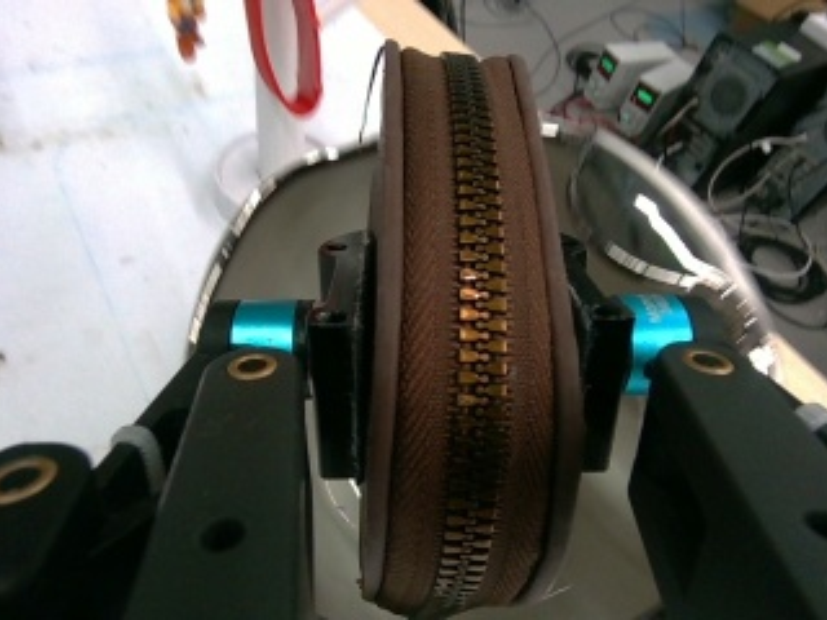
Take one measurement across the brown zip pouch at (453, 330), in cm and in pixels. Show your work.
True size ≈ 2.8 cm
Opposite edges: (372, 328), (571, 334)
Size in the image = √((571 - 372)² + (334 - 328)²) = 199 px
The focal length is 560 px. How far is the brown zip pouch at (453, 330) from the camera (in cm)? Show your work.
Distance = focal length × true size / size in the image = 560 × 2.8 / 199 = 7.9 cm
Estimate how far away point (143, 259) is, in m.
0.228
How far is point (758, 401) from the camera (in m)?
0.067
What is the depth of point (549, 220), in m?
0.086
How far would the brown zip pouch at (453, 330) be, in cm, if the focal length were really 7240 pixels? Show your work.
Distance = focal length × true size / size in the image = 7240 × 2.8 / 199 = 101.9 cm
